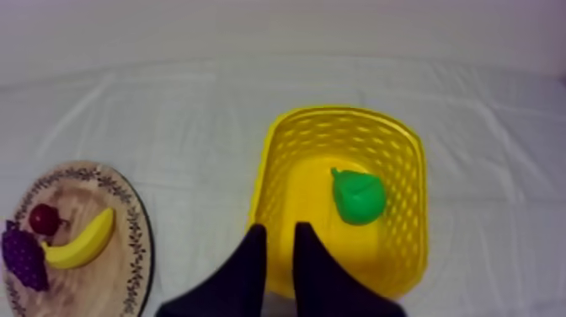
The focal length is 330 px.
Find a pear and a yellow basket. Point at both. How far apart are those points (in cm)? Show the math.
Pear: at (358, 195), depth ≈ 37.3 cm
Yellow basket: at (337, 114), depth ≈ 37.1 cm
Gap across the image ≈ 9.6 cm
Depth gap = 37.3 - 37.1 = 0.2 cm
Distance = √(gap across the image² + depth gap²) = √(9.6² + 0.2²) = 9.6 cm
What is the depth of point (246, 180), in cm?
43.9
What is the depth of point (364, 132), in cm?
39.3
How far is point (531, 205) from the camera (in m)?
0.414
